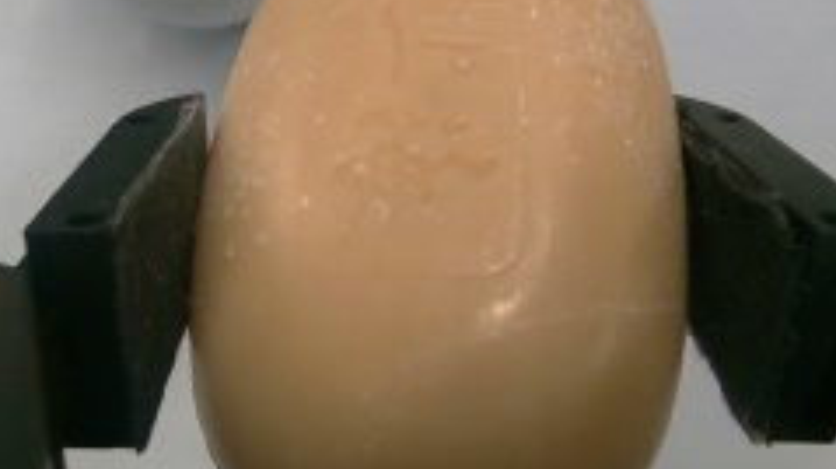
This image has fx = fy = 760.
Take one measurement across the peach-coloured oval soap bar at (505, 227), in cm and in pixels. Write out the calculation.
Physical size ≈ 5.6 cm
Edge pixels: (201, 227), (683, 227)
Apparent size = 683 − 201 = 482 px
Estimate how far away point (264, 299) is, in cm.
8.1
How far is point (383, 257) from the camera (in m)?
0.078
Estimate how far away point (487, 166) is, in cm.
8.0
